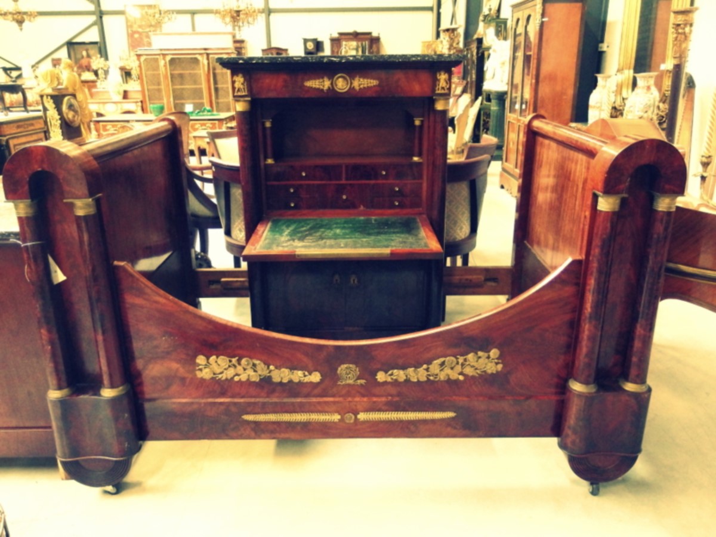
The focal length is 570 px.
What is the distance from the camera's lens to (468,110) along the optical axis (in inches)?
157

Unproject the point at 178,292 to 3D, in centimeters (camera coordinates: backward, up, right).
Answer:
(-221, -9, -70)

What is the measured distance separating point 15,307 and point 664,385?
7.29ft

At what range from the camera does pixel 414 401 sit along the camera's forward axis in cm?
153

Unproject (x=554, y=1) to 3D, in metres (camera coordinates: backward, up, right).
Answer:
(-4.74, 2.23, 1.64)

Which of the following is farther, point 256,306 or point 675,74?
point 675,74

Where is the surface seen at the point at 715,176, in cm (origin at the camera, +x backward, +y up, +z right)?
(-253, 41, 159)

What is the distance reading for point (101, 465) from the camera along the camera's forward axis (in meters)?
1.51

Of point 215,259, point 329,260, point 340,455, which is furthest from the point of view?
point 215,259

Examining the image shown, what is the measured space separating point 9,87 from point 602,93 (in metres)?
7.64

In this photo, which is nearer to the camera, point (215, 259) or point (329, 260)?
point (329, 260)

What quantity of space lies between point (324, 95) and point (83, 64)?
41.2 ft

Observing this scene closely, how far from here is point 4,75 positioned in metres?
11.2

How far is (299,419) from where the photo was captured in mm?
1538

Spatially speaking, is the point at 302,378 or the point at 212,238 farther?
the point at 212,238

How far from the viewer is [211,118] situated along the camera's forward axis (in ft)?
25.3

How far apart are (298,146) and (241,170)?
31 centimetres

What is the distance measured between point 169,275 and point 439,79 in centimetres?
123

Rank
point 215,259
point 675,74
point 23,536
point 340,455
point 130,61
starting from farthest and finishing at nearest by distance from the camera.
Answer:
point 130,61
point 215,259
point 675,74
point 340,455
point 23,536

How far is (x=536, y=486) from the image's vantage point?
64.7 inches

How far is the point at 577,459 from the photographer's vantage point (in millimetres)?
1537

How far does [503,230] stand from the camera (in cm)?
429

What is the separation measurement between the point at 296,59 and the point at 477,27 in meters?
7.68
